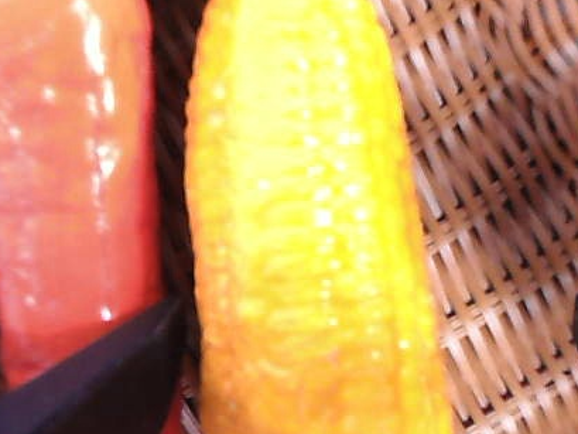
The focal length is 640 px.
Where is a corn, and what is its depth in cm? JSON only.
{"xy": [303, 242], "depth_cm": 11.1}
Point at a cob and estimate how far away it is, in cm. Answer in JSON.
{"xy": [373, 412], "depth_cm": 10.9}
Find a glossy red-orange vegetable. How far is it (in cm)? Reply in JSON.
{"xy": [40, 127], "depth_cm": 11.5}
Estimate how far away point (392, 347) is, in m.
0.11
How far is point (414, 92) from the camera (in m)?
0.16
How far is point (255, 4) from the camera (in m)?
0.12
